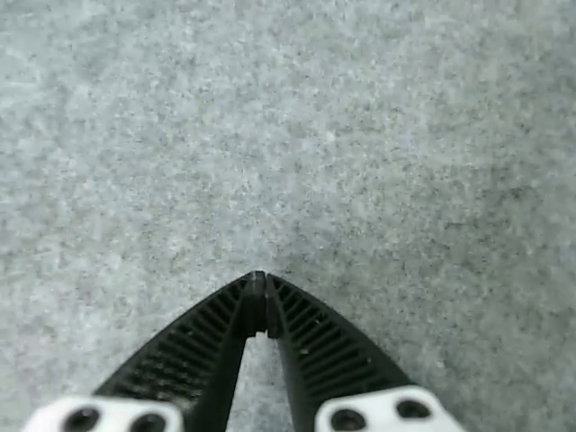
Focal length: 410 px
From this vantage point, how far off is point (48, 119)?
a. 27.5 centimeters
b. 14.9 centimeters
b
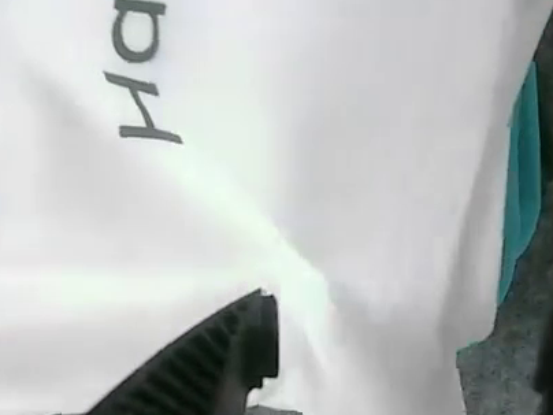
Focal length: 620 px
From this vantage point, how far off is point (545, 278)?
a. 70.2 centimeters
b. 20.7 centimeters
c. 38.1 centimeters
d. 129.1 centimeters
b
